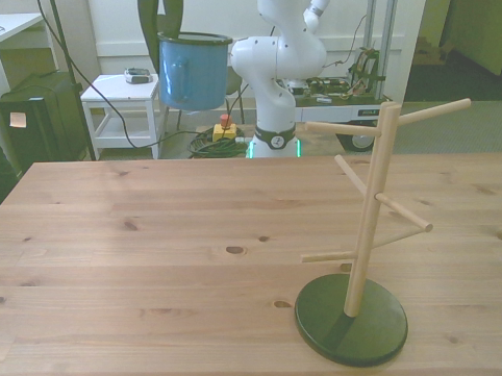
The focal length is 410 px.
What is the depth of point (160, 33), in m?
0.475
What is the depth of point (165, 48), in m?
0.479
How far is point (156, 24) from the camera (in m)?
0.475
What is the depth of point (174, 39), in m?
0.488
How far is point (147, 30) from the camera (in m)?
0.477
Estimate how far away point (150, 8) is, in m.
0.471
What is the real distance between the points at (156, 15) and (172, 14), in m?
0.019
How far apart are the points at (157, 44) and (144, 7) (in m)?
0.042
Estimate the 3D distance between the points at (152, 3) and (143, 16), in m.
0.018
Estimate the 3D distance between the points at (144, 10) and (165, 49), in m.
0.049
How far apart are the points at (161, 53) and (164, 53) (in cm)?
0.3
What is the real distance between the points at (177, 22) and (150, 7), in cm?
3.5
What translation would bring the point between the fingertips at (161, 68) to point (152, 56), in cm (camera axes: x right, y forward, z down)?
-0.9, -1.2, -1.0
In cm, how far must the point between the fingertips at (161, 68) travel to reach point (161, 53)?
2.0
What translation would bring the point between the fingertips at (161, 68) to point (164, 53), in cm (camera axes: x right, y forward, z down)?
0.4, -1.6, -1.2
